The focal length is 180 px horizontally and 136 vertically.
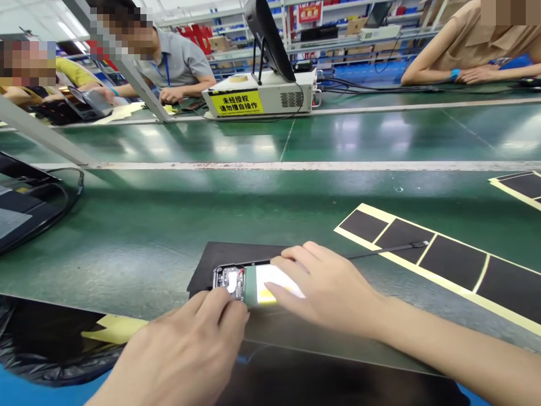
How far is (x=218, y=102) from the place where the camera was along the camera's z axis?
0.74 m

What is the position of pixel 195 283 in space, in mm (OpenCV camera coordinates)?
(-111, 160, 269)

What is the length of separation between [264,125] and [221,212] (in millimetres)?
633

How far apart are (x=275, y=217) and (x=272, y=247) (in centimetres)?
7.3

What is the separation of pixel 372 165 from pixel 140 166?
66.9cm

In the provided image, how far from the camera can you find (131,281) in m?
0.30

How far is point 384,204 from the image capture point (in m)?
0.32

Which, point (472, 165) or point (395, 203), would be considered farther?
point (472, 165)

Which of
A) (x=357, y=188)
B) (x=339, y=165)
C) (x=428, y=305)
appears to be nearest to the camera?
(x=428, y=305)

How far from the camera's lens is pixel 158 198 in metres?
0.44

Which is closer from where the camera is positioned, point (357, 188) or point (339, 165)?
point (357, 188)

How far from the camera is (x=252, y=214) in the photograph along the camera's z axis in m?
0.35

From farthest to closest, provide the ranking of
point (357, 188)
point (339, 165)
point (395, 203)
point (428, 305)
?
point (339, 165), point (357, 188), point (395, 203), point (428, 305)

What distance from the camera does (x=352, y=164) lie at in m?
0.42

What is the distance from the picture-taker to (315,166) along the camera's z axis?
1.423 ft

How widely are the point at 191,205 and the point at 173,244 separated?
11.4 centimetres

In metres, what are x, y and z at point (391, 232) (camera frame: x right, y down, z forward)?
(0.201, 0.064, 0.278)

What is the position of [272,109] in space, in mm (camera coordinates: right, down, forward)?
(10, -503, 714)

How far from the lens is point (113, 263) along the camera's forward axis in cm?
33.2

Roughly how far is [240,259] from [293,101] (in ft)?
2.50

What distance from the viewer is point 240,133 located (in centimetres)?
84.4

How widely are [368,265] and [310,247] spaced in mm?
117

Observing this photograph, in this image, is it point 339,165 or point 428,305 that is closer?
point 428,305
